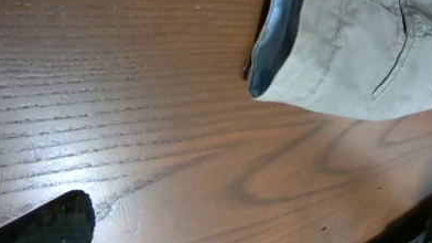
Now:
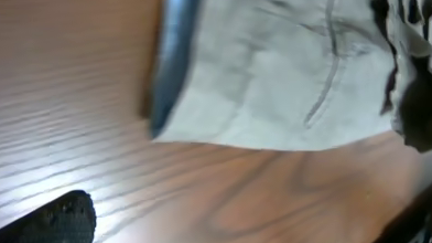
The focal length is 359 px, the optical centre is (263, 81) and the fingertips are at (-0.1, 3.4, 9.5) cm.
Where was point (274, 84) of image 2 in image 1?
[355, 56]
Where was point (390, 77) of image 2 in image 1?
out of view
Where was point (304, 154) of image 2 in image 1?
[336, 136]
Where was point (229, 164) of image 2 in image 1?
[271, 132]
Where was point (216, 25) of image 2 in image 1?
[316, 2]
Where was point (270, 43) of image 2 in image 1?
[356, 20]
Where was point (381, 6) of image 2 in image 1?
out of view
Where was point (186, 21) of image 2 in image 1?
out of view
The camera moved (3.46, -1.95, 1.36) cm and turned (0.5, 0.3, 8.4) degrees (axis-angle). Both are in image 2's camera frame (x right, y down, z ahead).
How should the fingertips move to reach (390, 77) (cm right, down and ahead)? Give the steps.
Match in image 1: out of view, so can't triangulate
Estimated depth ≈ 30.6 cm
Right of the camera = (x - centre x) × depth / focal length = (390 - 263) × 30.6 / 359 = 10.8 cm
Down from the camera = (y - centre y) × depth / focal length = (77 - 81) × 30.6 / 359 = -0.3 cm
From the fingertips = (right, down, depth) - fingertips = (10.8, -0.3, 30.6) - (-0.1, 3.4, 9.5) = (10.9, -3.7, 21.1) cm
Between the fingers? no
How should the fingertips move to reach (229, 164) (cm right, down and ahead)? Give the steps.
Match in image 1: (271, 132)
Lens distortion: small
With the camera's turn undone = (271, 132) rotated by (-0.5, -0.3, -8.4) degrees = (277, 134)
Parallax in x = 277 - 229 = 48 px
Pixels from centre = 277 - 263 = 14 px
Depth = (focal length × move right - pixels from centre × move ahead) / parallax = (359 × 3.46 - 14 × 1.36) / 48 = (1242.14 - 19.04) / 48 = 1223.1 / 48 = 25.5 cm
Right of the camera = (x - centre x) × depth / focal length = (229 - 263) × 25.5 / 359 = -2.4 cm
Down from the camera = (y - centre y) × depth / focal length = (164 - 81) × 25.5 / 359 = 5.9 cm
From the fingertips = (right, down, depth) - fingertips = (-2.4, 5.9, 25.5) - (-0.1, 3.4, 9.5) = (-2.3, 2.5, 16.0) cm
Between the fingers? no
